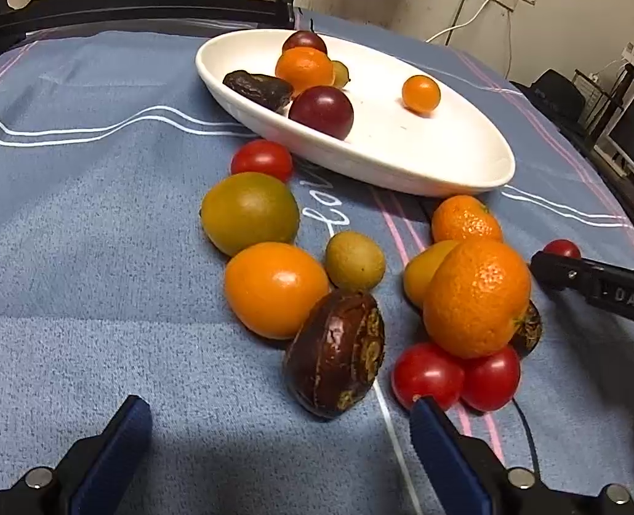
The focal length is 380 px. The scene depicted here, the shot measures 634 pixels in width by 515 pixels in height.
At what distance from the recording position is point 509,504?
0.204ft

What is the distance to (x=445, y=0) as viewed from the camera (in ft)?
3.155

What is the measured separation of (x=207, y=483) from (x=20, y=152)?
0.214 meters

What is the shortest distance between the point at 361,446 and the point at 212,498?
0.180ft

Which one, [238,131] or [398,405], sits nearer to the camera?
[398,405]

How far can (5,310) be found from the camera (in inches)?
4.36

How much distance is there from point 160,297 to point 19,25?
412 millimetres

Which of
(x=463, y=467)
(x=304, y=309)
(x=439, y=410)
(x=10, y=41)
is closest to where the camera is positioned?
(x=463, y=467)

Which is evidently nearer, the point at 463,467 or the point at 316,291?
the point at 463,467

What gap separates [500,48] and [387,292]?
1359 mm

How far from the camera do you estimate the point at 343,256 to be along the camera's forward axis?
15.9 centimetres

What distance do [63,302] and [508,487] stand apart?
0.517ft

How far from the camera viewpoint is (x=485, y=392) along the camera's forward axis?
13.2 centimetres

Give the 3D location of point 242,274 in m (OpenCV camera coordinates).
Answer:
(-0.025, 0.005, 0.126)

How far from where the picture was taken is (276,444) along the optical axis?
0.114 meters

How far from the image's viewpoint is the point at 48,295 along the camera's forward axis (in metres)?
0.122

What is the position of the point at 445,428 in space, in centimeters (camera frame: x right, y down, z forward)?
(3.6, 4.6, 9.2)

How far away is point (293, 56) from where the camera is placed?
0.833ft

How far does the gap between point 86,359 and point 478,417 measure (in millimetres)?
160

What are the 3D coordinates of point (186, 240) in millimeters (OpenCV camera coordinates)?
(-58, -8, 163)

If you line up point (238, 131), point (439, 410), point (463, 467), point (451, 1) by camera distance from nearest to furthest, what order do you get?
point (463, 467)
point (439, 410)
point (238, 131)
point (451, 1)

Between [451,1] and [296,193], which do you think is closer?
[296,193]

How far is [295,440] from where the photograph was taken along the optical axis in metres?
0.117
